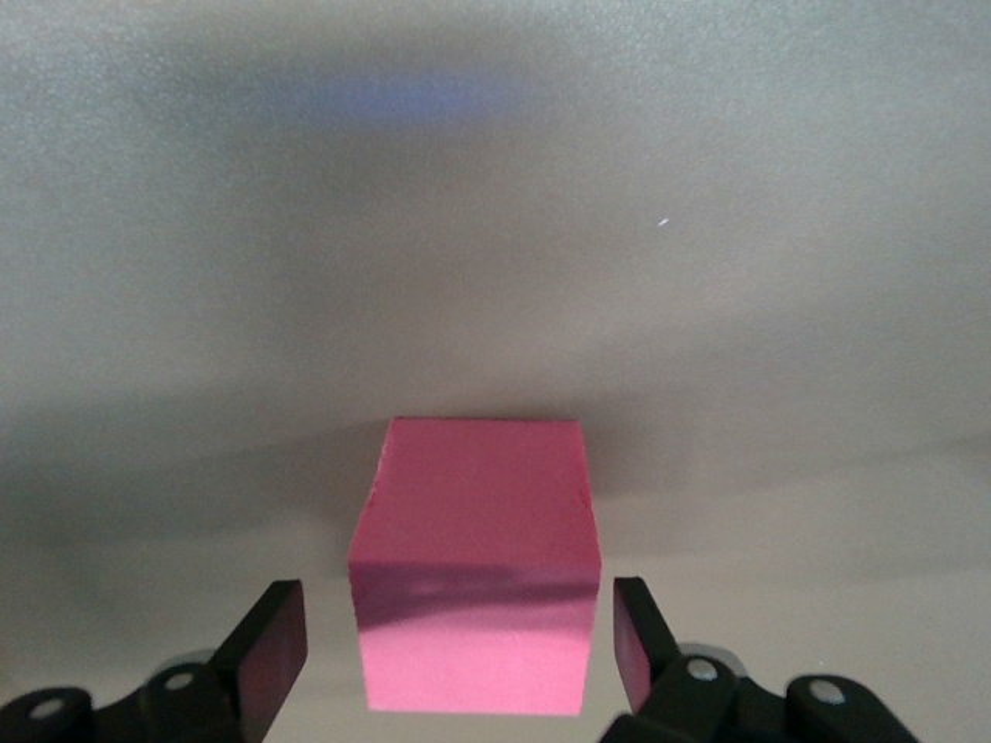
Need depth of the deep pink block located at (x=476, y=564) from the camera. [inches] 5.4 in
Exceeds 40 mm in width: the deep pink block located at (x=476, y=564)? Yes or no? Yes
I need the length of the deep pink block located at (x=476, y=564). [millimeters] 80 mm
